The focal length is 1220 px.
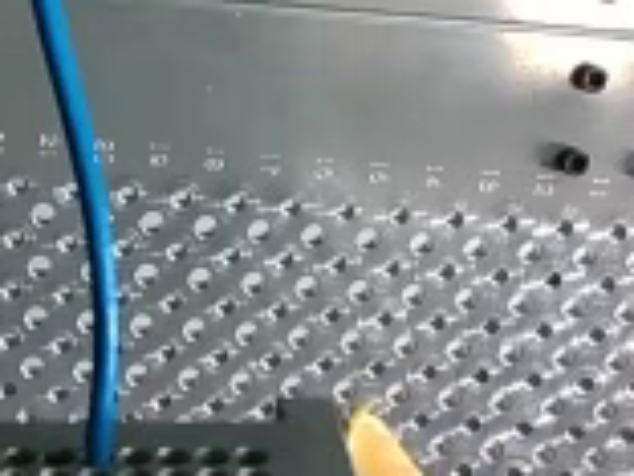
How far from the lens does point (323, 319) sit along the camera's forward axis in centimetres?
46.6

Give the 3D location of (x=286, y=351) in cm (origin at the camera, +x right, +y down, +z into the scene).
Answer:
(-1.1, 4.3, 46.6)

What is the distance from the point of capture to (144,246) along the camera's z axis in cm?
44.6

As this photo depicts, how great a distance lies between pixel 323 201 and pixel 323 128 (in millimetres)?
27

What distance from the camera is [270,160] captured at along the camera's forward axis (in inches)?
17.52

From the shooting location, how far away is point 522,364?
48.3 cm

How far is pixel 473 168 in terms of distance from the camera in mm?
459

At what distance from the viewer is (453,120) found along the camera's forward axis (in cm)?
45.2

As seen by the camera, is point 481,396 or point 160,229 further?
point 481,396

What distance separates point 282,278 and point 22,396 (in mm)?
109

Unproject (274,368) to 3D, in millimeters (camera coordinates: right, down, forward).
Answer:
(-16, 50, 468)

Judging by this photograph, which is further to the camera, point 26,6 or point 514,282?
point 514,282

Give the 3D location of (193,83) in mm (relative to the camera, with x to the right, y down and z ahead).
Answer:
(-43, -55, 433)

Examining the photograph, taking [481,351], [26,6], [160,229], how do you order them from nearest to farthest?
1. [26,6]
2. [160,229]
3. [481,351]

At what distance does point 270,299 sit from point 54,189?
9.0 centimetres

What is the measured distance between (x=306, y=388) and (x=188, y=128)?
0.112 meters

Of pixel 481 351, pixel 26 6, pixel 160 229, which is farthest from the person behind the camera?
pixel 481 351

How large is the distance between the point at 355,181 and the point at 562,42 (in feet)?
0.278

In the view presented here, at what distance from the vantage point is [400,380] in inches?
18.80

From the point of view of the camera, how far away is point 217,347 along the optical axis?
18.17 inches

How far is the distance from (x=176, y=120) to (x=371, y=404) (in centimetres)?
13.5

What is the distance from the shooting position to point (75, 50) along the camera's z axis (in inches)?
16.63
